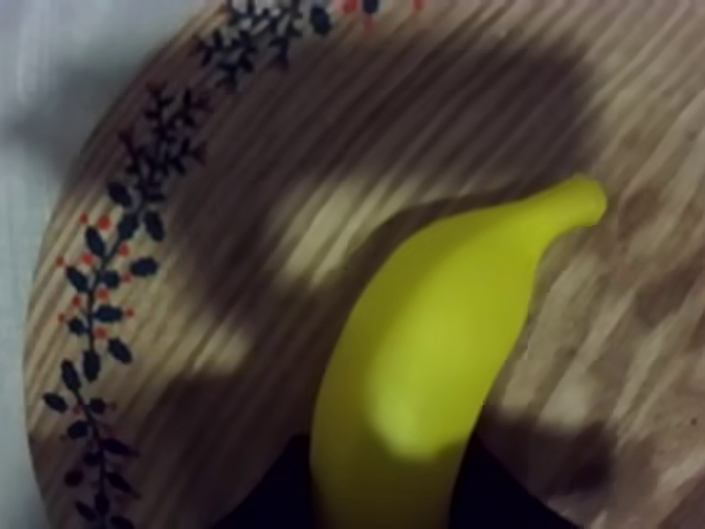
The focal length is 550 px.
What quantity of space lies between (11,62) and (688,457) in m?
0.261

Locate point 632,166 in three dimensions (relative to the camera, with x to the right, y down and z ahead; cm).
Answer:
(8.1, -2.9, 14.1)

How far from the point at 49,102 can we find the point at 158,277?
6.7cm

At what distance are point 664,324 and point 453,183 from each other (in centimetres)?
7.9

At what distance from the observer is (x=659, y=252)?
0.144 m

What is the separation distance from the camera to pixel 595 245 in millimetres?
144

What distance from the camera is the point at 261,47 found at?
0.138 meters

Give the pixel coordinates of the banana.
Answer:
(425, 352)

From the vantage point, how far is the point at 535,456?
5.96 inches

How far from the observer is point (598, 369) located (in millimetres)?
149

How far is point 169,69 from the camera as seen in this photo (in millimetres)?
138

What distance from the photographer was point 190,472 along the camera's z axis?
0.493 feet

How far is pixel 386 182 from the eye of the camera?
0.143 meters

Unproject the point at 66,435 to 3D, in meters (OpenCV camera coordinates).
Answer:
(-0.090, 0.053, 0.148)

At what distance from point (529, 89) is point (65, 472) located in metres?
0.183
